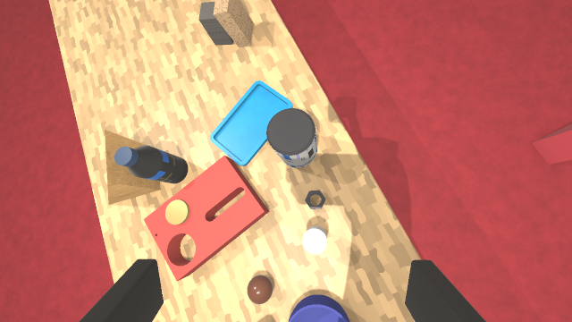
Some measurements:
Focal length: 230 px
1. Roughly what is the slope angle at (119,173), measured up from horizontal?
90°
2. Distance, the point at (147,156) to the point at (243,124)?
18.3cm
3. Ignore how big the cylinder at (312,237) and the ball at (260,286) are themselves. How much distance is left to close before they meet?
8.6cm
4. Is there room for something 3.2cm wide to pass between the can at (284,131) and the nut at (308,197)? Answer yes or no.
Yes
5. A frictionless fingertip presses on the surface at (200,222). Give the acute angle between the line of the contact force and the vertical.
1°
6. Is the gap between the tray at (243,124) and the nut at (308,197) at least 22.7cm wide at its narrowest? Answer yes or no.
No
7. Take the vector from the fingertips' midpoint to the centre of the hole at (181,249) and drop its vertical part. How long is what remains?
23.7cm
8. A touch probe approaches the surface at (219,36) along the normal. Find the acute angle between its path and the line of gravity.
90°
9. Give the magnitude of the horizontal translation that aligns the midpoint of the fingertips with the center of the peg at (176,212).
24.6cm
